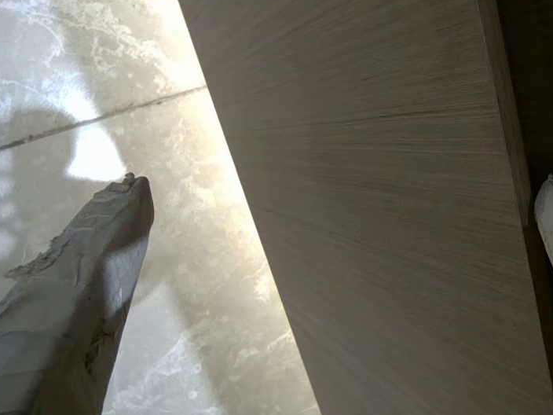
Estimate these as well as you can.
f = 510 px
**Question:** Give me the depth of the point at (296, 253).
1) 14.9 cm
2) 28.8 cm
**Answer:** 2

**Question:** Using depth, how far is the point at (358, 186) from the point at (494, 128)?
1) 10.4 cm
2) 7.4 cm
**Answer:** 2

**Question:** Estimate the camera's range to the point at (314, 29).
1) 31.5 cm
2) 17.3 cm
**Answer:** 2

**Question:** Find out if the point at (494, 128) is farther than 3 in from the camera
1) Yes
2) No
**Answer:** 1

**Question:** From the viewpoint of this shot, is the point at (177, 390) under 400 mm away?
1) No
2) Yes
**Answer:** 1

